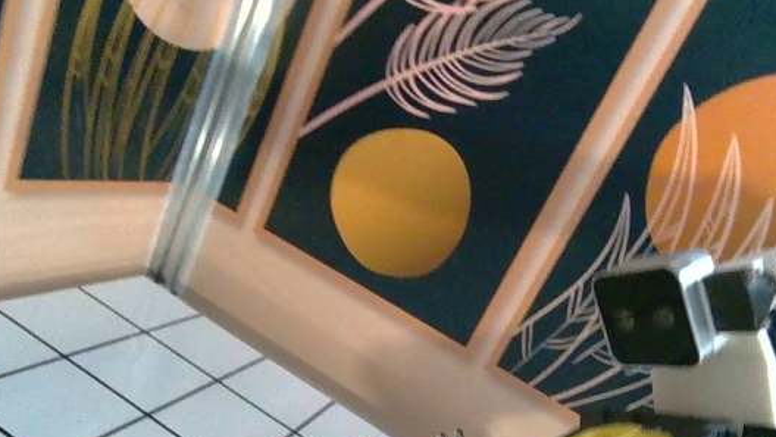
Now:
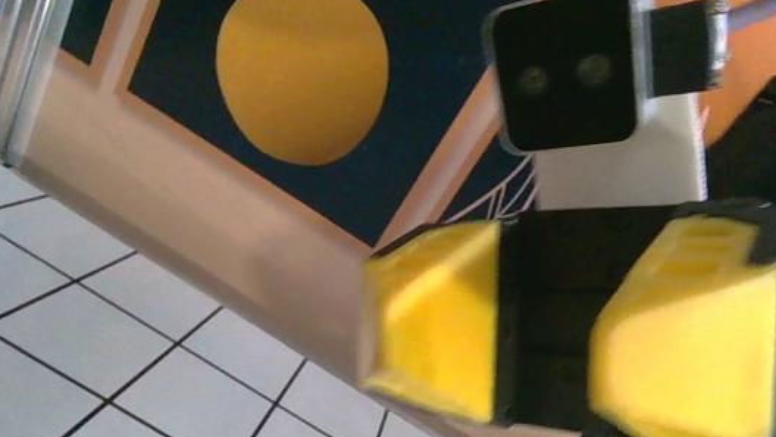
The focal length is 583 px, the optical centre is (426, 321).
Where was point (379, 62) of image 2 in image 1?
[463, 191]
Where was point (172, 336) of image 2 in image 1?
[290, 425]
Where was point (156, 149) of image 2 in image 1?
[284, 273]
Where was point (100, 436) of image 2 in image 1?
out of view
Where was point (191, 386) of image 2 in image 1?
out of view
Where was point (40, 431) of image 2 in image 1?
out of view
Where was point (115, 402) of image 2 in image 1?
out of view
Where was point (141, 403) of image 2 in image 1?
out of view
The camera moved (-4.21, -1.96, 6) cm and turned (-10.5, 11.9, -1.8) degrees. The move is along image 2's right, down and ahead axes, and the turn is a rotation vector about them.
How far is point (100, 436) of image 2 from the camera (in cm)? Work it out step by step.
Same point in image 1: out of view, so can't triangulate
Depth by eye ≈ 38.9 cm
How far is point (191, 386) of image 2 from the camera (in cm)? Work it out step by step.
Same point in image 1: out of view, so can't triangulate
Depth by eye ≈ 47.5 cm
